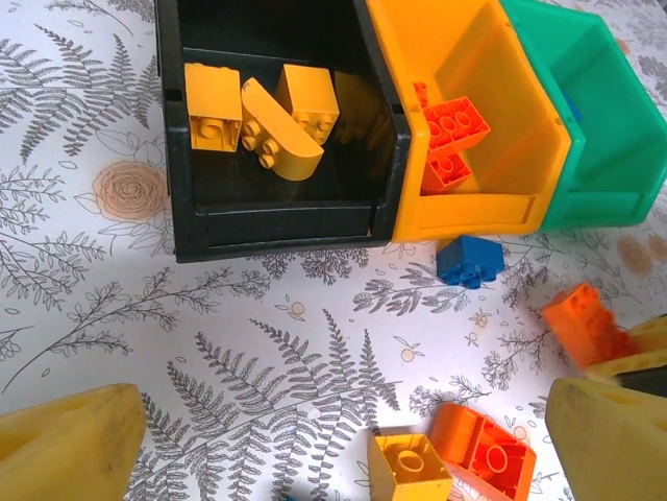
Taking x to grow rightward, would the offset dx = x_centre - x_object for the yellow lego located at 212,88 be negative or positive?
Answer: Positive
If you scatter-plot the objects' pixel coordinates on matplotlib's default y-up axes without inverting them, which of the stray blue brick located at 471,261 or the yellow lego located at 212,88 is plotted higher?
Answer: The stray blue brick
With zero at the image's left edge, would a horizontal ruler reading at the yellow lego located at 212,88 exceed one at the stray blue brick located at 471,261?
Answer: No
